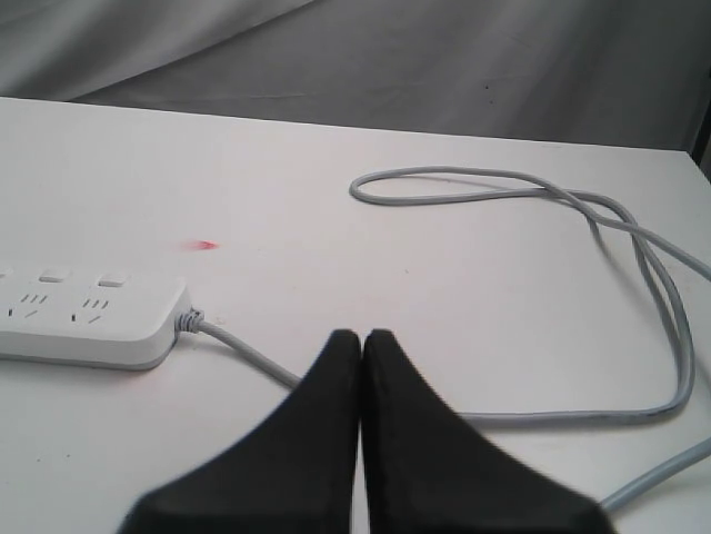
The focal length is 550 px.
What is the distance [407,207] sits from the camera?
53.2 cm

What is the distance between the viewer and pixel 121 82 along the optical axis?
46.17 inches

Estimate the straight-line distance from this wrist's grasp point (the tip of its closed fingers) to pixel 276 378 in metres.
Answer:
0.240

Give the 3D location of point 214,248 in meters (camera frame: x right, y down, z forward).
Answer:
(-0.118, 0.003, 0.464)

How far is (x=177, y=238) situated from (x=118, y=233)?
52mm

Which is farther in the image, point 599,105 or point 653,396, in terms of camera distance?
point 599,105

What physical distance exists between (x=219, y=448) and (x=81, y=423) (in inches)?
3.24

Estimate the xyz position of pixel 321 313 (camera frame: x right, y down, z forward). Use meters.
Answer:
(-0.024, 0.050, 0.401)

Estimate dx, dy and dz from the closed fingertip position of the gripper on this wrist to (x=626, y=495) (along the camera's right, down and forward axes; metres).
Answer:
(0.140, 0.097, 0.168)

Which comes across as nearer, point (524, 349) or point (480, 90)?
point (524, 349)

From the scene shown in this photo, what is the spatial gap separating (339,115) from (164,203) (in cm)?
75.7

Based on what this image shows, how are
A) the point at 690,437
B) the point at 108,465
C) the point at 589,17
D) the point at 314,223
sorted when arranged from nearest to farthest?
the point at 108,465 → the point at 690,437 → the point at 314,223 → the point at 589,17

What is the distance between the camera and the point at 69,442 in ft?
1.006

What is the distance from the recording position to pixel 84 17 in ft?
3.571

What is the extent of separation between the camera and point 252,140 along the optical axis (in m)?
0.651

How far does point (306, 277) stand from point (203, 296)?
0.079 m

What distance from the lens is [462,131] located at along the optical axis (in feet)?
4.074

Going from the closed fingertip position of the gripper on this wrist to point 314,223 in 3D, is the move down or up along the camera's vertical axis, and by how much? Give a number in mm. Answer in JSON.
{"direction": "up", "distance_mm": 54}

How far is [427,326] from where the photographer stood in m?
0.394

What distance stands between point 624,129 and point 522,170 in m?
0.732

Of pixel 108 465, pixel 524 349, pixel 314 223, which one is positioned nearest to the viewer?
pixel 108 465

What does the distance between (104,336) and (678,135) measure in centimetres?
123.4

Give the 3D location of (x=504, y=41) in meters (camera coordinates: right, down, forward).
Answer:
(0.309, -0.417, 1.134)

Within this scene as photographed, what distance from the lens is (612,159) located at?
638 millimetres

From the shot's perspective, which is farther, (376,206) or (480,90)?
(480,90)

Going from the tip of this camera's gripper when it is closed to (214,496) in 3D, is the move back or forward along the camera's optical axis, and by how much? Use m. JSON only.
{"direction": "back", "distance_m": 0.065}

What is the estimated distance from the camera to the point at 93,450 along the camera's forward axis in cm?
30.3
